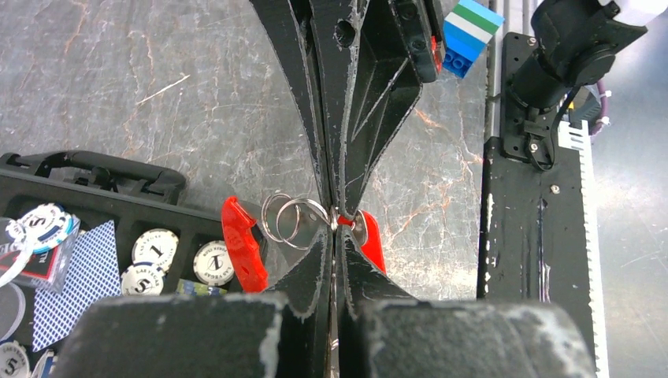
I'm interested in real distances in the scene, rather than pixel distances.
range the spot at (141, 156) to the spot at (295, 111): 17.6 centimetres
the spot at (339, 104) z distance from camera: 13.8 centimetres
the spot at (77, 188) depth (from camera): 28.9 centimetres
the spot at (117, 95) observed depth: 39.1 centimetres
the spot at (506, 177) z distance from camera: 39.9 centimetres
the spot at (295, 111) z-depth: 40.6 centimetres
